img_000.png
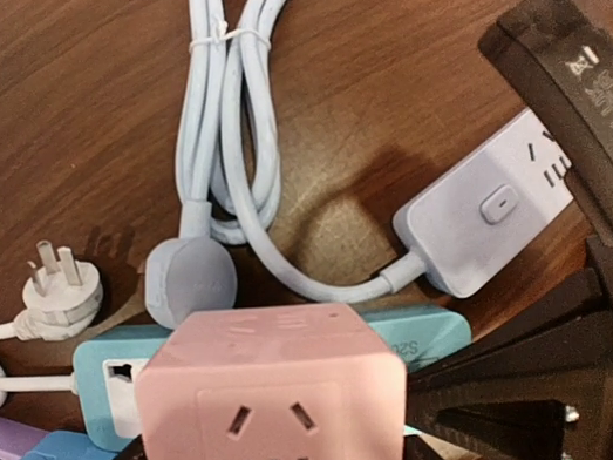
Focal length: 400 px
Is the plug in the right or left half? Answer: left
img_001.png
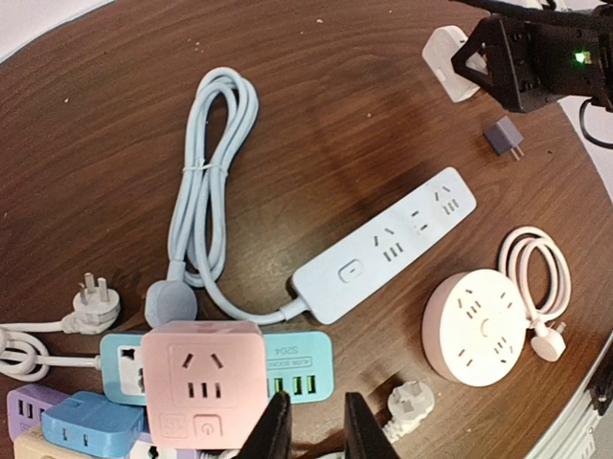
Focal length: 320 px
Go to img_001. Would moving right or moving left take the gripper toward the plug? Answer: right
